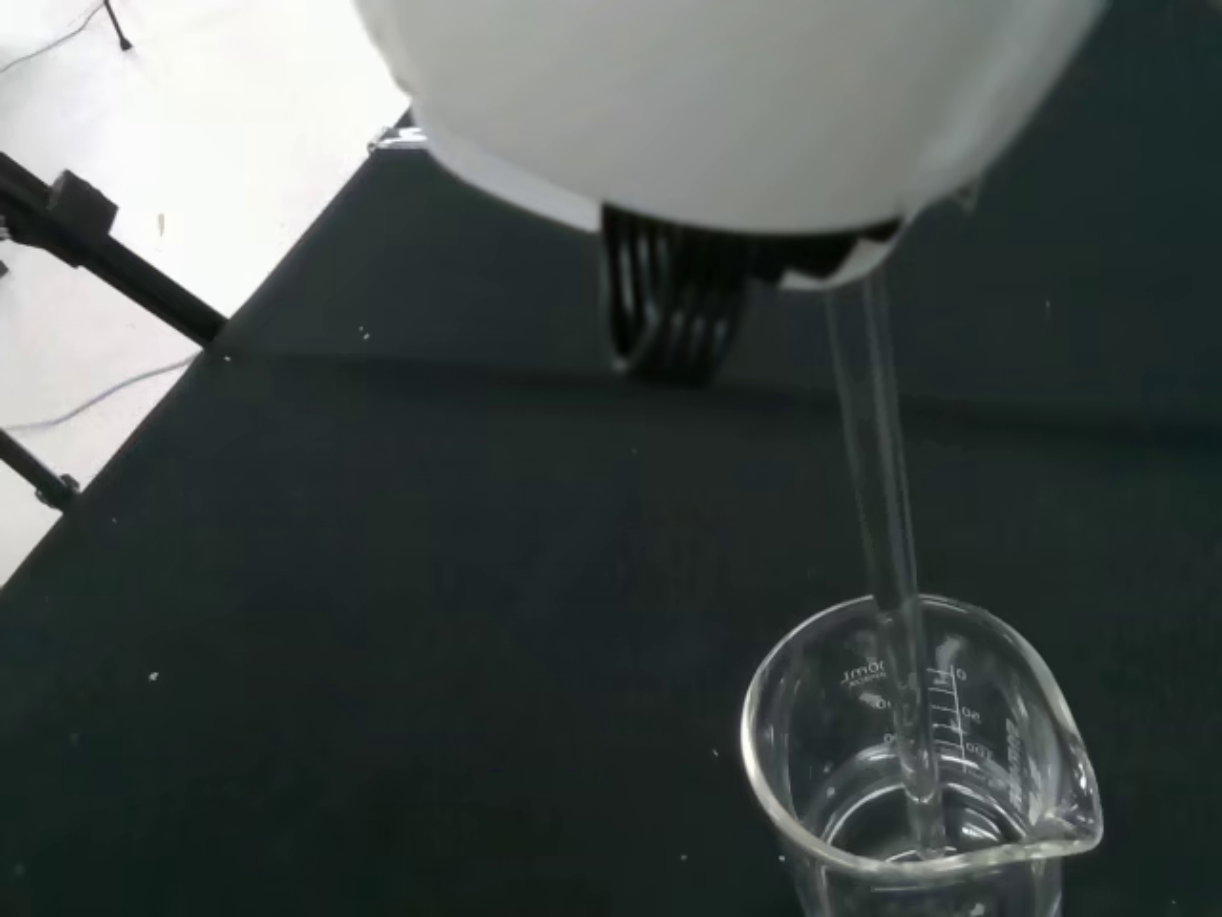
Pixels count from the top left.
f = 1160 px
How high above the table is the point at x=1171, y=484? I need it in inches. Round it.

It's 0 inches up.

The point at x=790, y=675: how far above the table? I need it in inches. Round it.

It's 4 inches up.

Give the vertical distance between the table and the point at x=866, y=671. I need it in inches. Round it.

Its height is 3 inches.

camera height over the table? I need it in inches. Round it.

It's 13 inches up.

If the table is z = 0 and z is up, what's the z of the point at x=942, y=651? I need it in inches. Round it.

It's 3 inches up.

